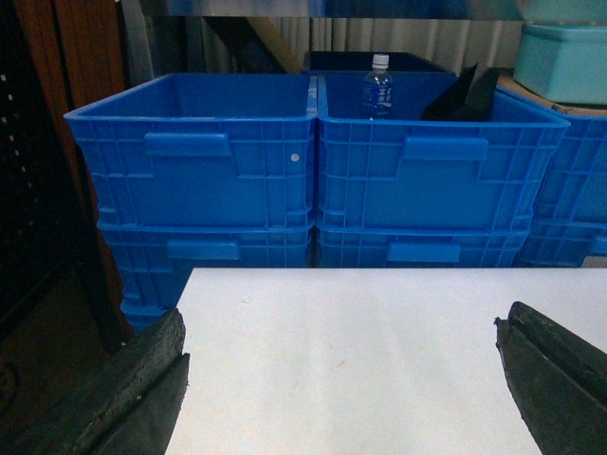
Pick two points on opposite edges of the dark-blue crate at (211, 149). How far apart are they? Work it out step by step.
Physical size ~ 29.2 cm
Edge pixels: (82, 148), (312, 151)
Apparent size = sqrt((312 - 82)**2 + (151 - 148)**2) = 230 px
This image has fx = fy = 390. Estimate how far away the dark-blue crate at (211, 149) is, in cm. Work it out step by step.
Distance = focal length * physical size / apparent size = 390 * 29.2 / 230 = 49.5 cm
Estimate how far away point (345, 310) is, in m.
0.48
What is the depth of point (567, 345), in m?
0.08
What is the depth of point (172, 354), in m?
0.09
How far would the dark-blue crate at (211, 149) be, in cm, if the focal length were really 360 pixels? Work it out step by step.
Distance = focal length * physical size / apparent size = 360 * 29.2 / 230 = 45.7 cm
